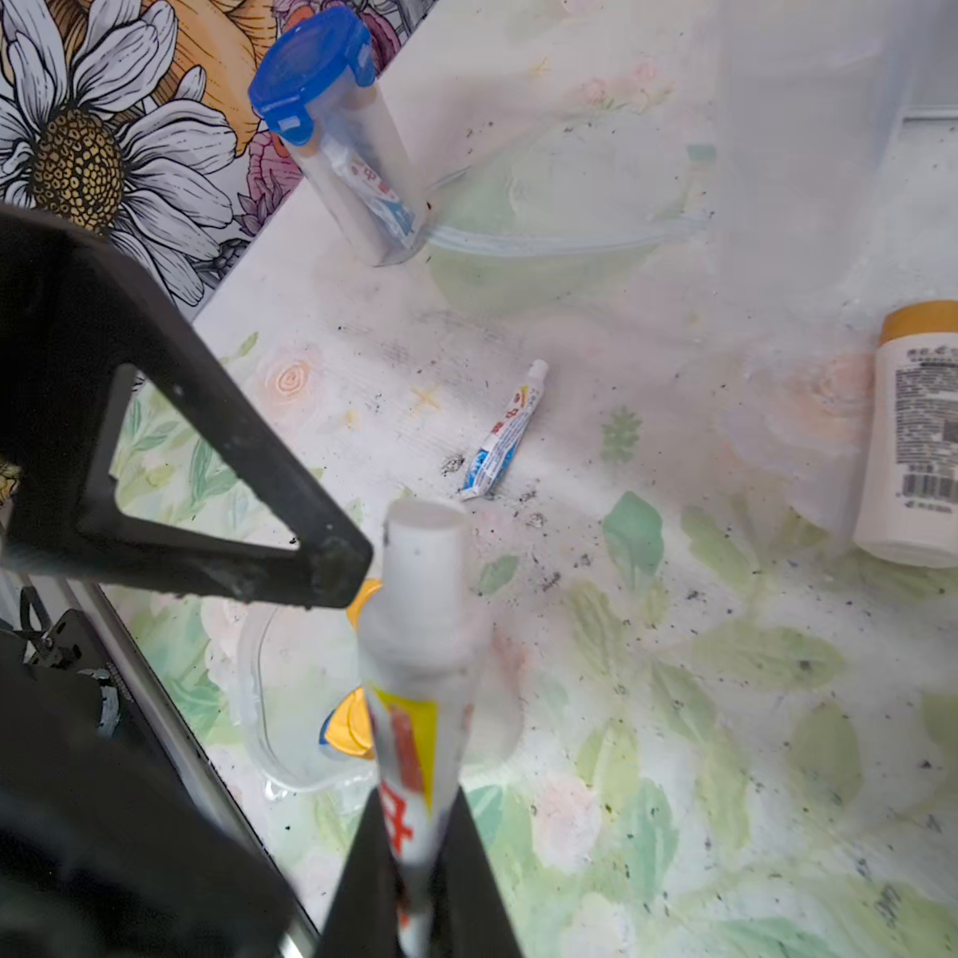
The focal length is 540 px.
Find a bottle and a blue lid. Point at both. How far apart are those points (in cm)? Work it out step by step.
Bottle: at (940, 344), depth ≈ 24.4 cm
Blue lid: at (327, 48), depth ≈ 33.6 cm
Gap across the image ≈ 35.4 cm
Depth gap = 33.6 − 24.4 = 9.2 cm
Straight-line distance = √(gap across the image² + depth gap²) = √(35.4² + 9.2²) = 36.6 cm
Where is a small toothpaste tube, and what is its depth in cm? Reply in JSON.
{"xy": [498, 447], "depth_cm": 33.0}
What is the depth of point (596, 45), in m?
0.454
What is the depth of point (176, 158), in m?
0.551
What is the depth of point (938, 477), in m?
0.223
